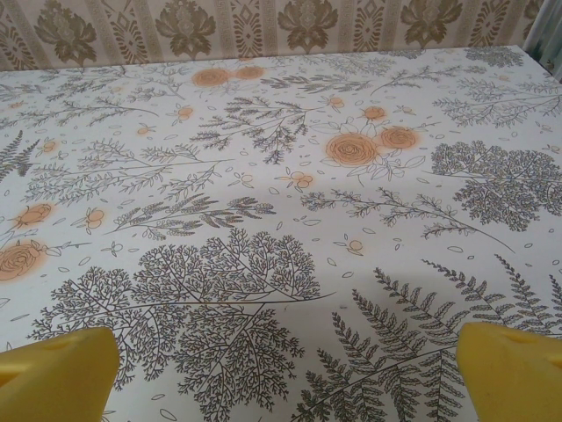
(1) What's farther from the viewpoint: the point at [133, 409] or the point at [92, 319]?
Solution: point at [92, 319]
(2) Is the point at [414, 118] nearer than 530 mm to the camera or not? Yes or no?
Solution: Yes.
(3) Hey, which is nearer the camera, the point at [106, 367] or the point at [186, 309]?
Solution: point at [106, 367]
